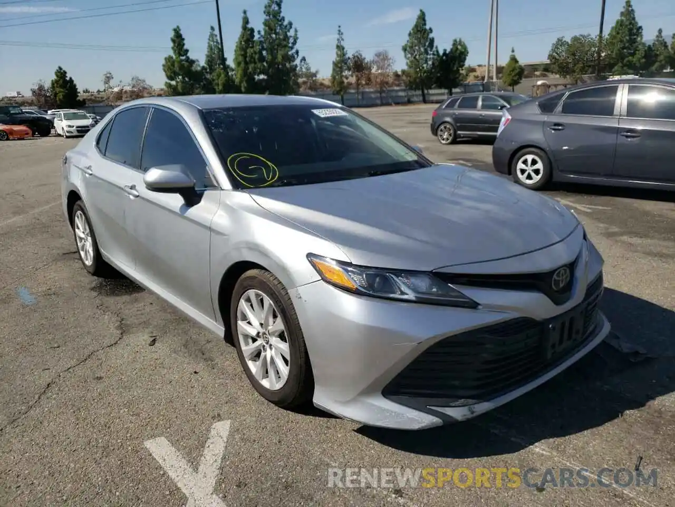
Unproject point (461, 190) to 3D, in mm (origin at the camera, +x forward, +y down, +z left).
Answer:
(3318, -365, -718)

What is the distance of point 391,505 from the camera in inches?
90.3

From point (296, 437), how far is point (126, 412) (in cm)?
96

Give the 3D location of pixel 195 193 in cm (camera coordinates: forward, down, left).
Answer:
(329, -34, 81)

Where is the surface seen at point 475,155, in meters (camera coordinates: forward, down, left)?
(13.84, -2.37, -3.34)

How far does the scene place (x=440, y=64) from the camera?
56938 millimetres

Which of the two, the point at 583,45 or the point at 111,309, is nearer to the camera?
the point at 111,309

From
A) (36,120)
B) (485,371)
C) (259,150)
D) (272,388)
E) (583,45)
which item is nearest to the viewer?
(485,371)

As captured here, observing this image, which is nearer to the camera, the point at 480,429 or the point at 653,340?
the point at 480,429

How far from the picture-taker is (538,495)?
2322 mm

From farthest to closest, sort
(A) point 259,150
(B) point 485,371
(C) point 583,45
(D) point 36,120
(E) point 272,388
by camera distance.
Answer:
(C) point 583,45 → (D) point 36,120 → (A) point 259,150 → (E) point 272,388 → (B) point 485,371

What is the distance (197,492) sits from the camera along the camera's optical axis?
7.89 feet

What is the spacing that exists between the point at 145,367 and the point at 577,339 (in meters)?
2.47

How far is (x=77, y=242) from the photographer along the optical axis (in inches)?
209

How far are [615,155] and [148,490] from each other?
23.2 feet

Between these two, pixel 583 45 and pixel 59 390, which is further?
pixel 583 45

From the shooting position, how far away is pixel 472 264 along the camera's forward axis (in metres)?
2.44

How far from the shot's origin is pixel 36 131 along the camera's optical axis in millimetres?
32500

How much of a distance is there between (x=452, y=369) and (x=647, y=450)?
99 centimetres

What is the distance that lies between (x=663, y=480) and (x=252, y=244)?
2062mm

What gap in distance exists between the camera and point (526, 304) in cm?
245

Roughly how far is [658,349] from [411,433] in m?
1.75

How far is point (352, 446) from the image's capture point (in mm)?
2684
